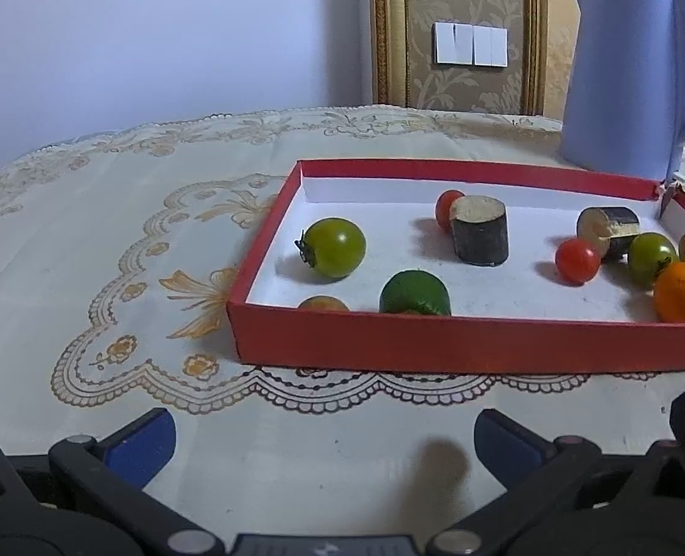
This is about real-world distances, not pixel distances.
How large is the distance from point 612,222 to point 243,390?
0.778 feet

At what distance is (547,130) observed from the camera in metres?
0.569

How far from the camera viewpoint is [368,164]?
1.077 ft

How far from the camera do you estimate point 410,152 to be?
1.498 feet

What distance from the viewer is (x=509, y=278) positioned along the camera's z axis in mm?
248

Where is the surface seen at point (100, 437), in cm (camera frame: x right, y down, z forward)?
(-9.8, 6.4, 15.7)

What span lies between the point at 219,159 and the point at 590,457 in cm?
44.7

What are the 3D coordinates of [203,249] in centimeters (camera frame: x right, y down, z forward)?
(-9.0, -1.9, 28.6)

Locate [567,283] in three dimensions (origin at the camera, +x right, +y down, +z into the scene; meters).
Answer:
(0.132, 0.002, 0.244)

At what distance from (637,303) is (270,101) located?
852 millimetres

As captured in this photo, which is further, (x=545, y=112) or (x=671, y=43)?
(x=545, y=112)

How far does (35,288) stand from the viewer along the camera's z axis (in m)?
0.256

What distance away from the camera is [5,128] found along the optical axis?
0.778m

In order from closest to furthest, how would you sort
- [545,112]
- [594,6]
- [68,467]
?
[68,467], [594,6], [545,112]

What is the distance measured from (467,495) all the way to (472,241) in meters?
0.150

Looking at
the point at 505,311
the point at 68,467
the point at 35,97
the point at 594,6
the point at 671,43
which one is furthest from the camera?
the point at 35,97

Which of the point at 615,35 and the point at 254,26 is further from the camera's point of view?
the point at 254,26

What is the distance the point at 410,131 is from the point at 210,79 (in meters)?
0.541

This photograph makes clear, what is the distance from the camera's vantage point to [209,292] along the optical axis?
0.796 ft

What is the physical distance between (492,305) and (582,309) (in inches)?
2.11

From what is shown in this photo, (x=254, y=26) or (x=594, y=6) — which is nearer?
(x=594, y=6)

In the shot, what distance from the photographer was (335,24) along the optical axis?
0.851 metres

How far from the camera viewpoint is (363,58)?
0.873 meters
